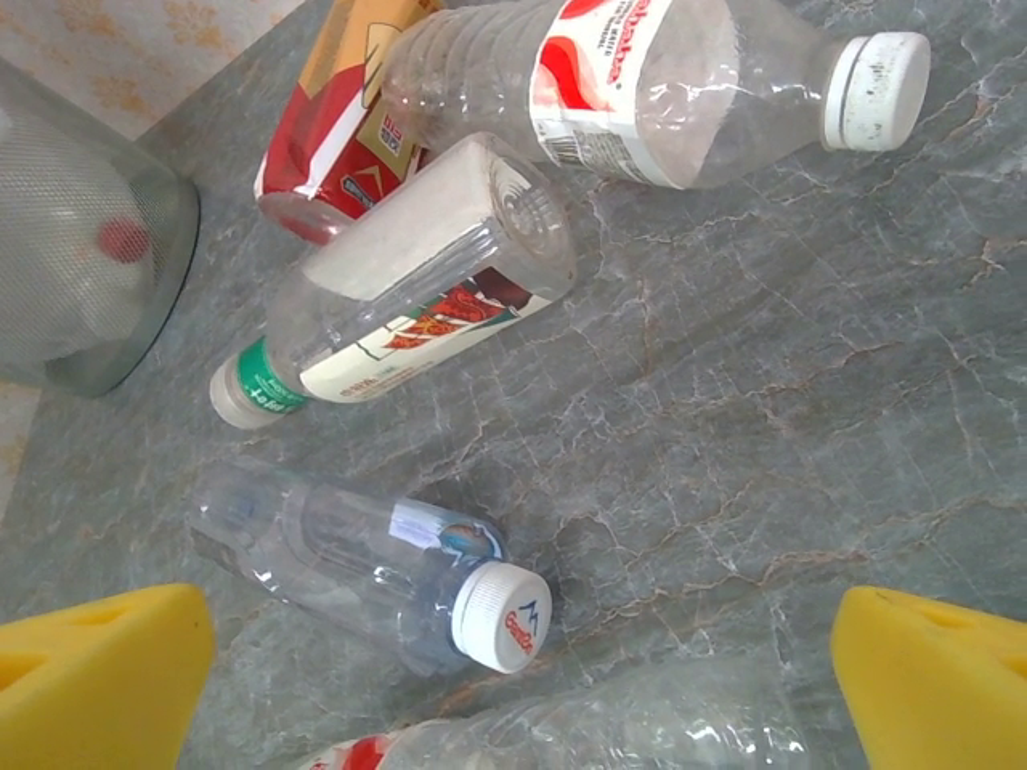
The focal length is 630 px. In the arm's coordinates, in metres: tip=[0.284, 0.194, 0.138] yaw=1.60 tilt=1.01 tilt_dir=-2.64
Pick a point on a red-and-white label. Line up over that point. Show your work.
Red-and-white label: pixel (597, 44)
Where the gripper would land: (765, 628)
Error right in the image ≈ -0.009 m
Error up in the image ≈ 0.184 m
Image right, in the arm's axes = (cos(yaw), sin(yaw)) = (cos(1.60), sin(1.60)) = (-0.029, 1.000)
Image up, in the arm's axes = (-sin(yaw), cos(yaw)) = (-1.000, -0.029)
Move = error right · image right + error up · image up = -0.009 · (-0.029, 1.000) + 0.184 · (-1.000, -0.029) = (-0.184, -0.014) m
New position = tip + move = (0.284, 0.194) + (-0.184, -0.014) = (0.100, 0.180) m
Distance to move = √((-0.184)² + (-0.014)²) = 0.185 m
Lined up already (within 0.02 m)? 0.185 ≥ 0.02, so no
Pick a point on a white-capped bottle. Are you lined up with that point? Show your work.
White-capped bottle: pixel (658, 92)
Where the gripper would land: (765, 628)
Error right in the image ≈ 0.008 m, ignoring height (the point only appears left of the landing spot because of the viewpoint)
Error up in the image ≈ 0.158 m
Image right, in the arm's axes = (cos(yaw), sin(yaw)) = (cos(1.60), sin(1.60)) = (-0.029, 1.000)
Image up, in the arm's axes = (-sin(yaw), cos(yaw)) = (-1.000, -0.029)
Move = error right · image right + error up · image up = 0.008 · (-0.029, 1.000) + 0.158 · (-1.000, -0.029) = (-0.158, 0.003) m
New position = tip + move = (0.284, 0.194) + (-0.158, 0.003) = (0.126, 0.197) m
Distance to move = √((-0.158)² + 0.003²) = 0.158 m
Lined up (within 0.02 m)? 0.158 ≥ 0.02, so no
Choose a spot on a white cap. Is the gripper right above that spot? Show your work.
White cap: pixel (883, 71)
Where the gripper would land: (765, 628)
Error right in the image ≈ 0.067 m
Error up in the image ≈ 0.140 m
Image right, in the arm's axes = (cos(yaw), sin(yaw)) = (cos(1.60), sin(1.60)) = (-0.029, 1.000)
Image up, in the arm's axes = (-sin(yaw), cos(yaw)) = (-1.000, -0.029)
Move = error right · image right + error up · image up = 0.067 · (-0.029, 1.000) + 0.140 · (-1.000, -0.029) = (-0.142, 0.063) m
New position = tip + move = (0.284, 0.194) + (-0.142, 0.063) = (0.142, 0.257) m
Distance to move = √((-0.142)² + 0.063²) = 0.155 m
Lined up (within 0.02 m)? 0.155 ≥ 0.02, so no
